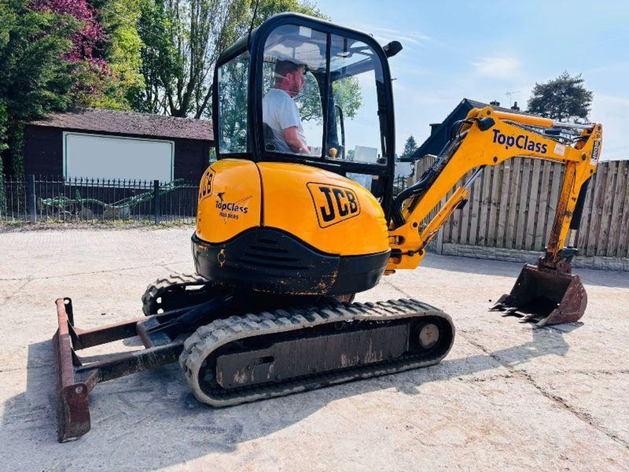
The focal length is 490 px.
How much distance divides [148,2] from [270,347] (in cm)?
2818

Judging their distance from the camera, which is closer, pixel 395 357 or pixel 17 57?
pixel 395 357

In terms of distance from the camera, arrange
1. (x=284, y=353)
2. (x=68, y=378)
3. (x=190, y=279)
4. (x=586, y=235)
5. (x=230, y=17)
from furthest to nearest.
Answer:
1. (x=230, y=17)
2. (x=586, y=235)
3. (x=190, y=279)
4. (x=284, y=353)
5. (x=68, y=378)

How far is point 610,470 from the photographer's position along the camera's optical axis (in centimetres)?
263

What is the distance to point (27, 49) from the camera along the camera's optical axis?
14328mm

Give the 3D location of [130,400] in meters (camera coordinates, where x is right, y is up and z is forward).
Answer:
(-1.20, -1.08, 3.20)

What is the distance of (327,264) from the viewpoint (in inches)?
134

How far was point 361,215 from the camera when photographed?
351 cm

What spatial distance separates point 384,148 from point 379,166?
170mm

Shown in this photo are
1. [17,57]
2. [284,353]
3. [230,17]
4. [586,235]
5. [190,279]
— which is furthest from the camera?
[230,17]

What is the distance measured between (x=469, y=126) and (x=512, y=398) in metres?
2.57

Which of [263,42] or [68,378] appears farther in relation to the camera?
[263,42]

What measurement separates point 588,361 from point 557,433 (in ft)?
5.02

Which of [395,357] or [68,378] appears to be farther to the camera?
[395,357]

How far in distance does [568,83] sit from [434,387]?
56132 millimetres

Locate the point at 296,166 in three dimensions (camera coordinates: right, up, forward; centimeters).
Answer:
(-12, 49, 342)

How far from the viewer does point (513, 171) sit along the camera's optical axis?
9.30 meters

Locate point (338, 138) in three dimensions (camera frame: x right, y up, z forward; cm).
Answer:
(19, 76, 380)

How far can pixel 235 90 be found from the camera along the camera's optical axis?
395 centimetres

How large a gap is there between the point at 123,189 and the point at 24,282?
1128 cm

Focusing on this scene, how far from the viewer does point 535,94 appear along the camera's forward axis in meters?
53.3

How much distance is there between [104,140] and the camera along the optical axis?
1675cm

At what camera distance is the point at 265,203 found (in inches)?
127
